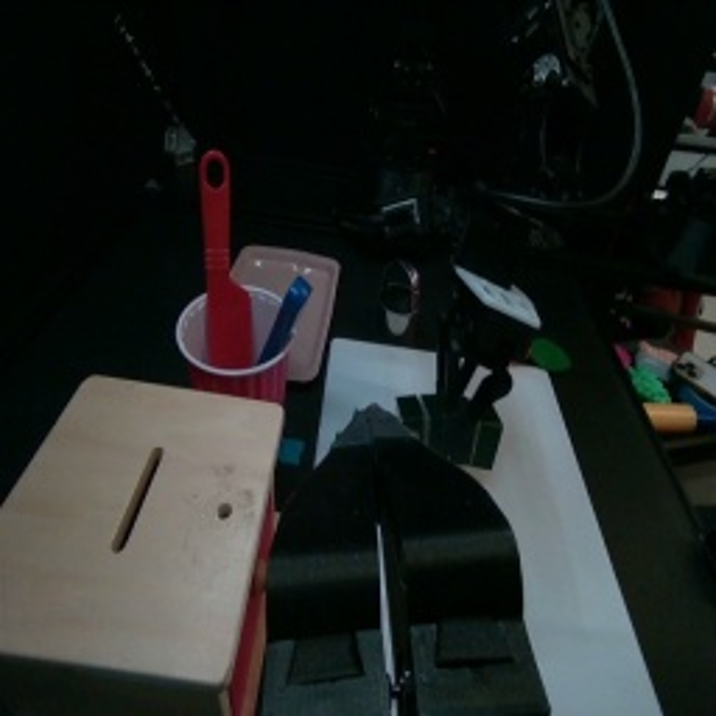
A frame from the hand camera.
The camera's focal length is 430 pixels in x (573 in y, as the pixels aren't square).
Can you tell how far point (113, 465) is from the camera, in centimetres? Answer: 24.2 centimetres
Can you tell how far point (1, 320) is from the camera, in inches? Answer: 17.7 inches
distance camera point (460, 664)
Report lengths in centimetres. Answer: 7.5 centimetres
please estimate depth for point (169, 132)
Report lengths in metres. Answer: 0.764 metres
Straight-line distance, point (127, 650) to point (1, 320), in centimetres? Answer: 40.4 centimetres
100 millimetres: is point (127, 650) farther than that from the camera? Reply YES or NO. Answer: YES
